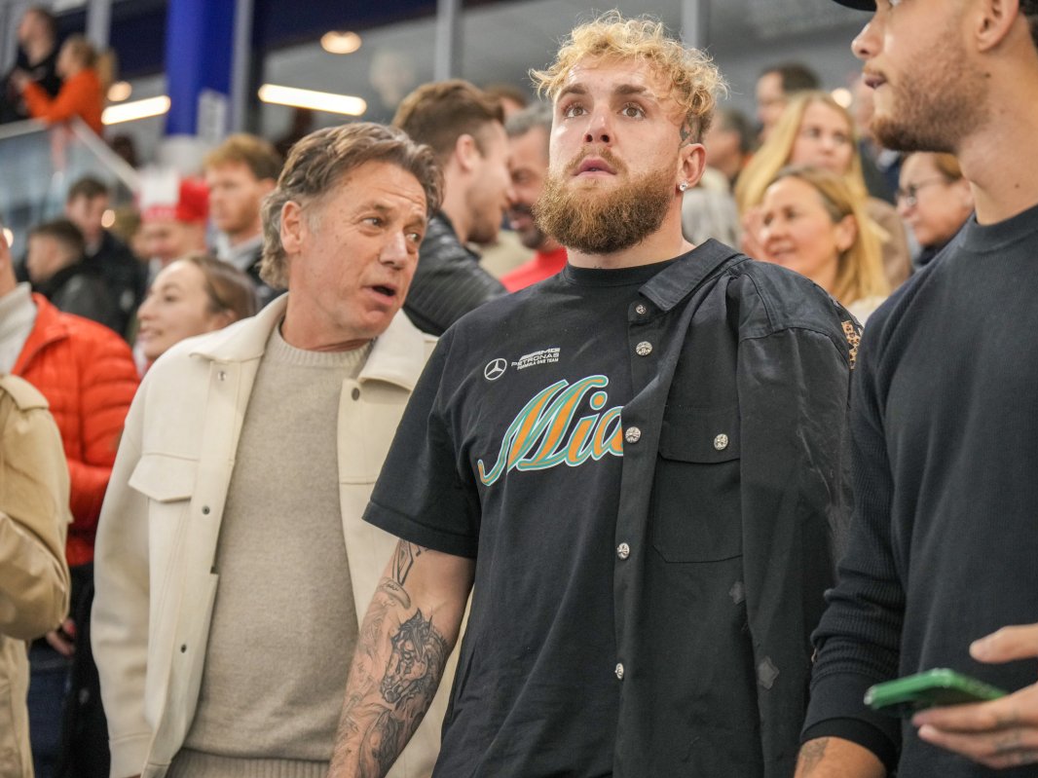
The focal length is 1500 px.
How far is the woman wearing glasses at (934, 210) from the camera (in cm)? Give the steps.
Edge pixels: (920, 152), (920, 268)
Real span ≈ 38.3 cm
Span in pixels = 268 − 152 = 116 px
Depth = focal length × real span / span in pixels = 1500 × 38.3 / 116 = 495.3 cm
